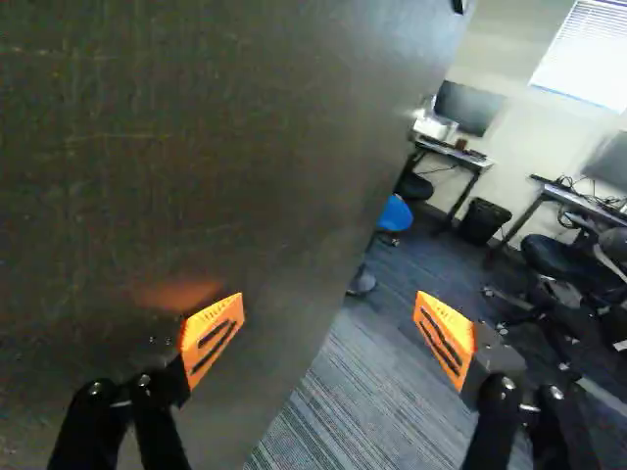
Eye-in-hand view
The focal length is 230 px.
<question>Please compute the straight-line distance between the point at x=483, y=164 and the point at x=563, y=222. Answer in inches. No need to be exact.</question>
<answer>Approximately 36in.</answer>
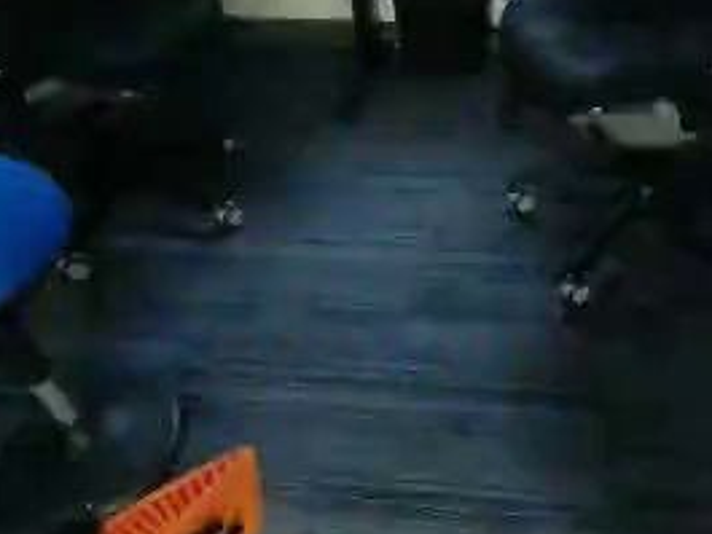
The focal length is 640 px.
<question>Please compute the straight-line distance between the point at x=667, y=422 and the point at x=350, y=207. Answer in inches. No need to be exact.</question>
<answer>Approximately 40in.</answer>
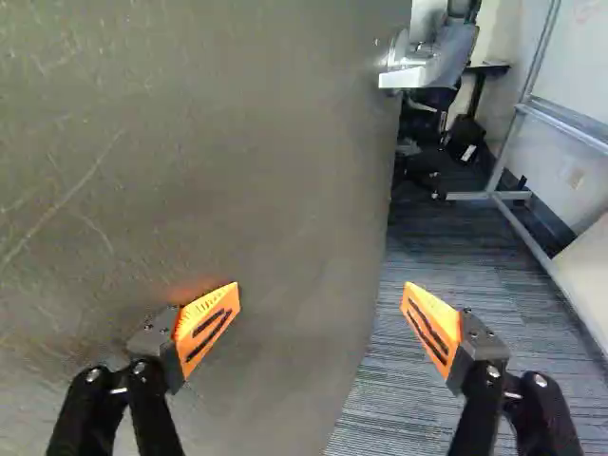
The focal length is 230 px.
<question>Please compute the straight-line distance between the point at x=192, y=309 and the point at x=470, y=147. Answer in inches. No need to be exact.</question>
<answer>Approximately 102in.</answer>
